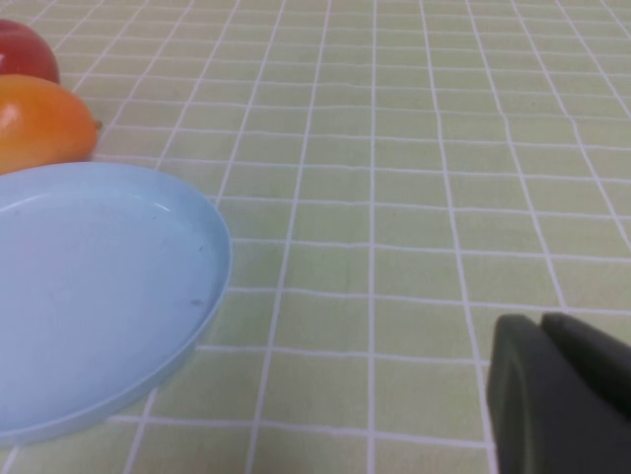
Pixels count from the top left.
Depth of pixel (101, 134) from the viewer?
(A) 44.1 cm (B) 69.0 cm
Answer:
(A)
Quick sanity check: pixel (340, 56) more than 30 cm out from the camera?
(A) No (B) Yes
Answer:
(B)
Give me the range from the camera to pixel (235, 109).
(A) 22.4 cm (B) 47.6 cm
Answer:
(B)
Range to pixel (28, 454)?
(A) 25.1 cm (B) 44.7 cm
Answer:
(A)
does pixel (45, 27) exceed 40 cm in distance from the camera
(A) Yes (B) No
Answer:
(A)
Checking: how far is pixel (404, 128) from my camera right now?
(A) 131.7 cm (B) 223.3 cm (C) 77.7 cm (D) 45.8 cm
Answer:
(D)
